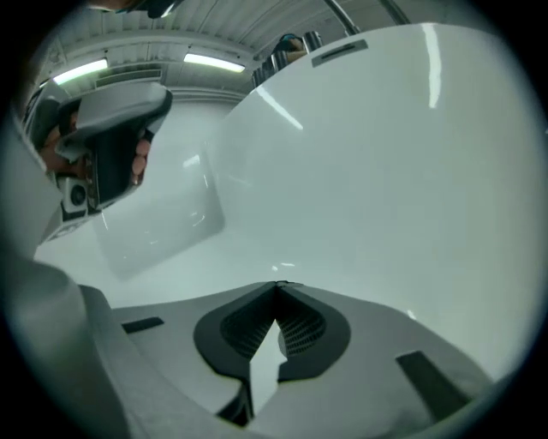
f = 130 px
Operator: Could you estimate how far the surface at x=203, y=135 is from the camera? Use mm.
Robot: That's 2585 mm.
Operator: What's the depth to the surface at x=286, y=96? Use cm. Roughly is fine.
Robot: 22 cm.
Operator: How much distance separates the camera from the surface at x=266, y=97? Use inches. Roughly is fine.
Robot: Maybe 10 in.
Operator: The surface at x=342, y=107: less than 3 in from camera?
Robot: no
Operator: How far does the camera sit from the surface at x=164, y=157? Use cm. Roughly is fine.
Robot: Roughly 47 cm from the viewpoint.
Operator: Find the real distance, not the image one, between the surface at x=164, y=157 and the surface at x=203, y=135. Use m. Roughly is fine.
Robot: About 2.94 m.
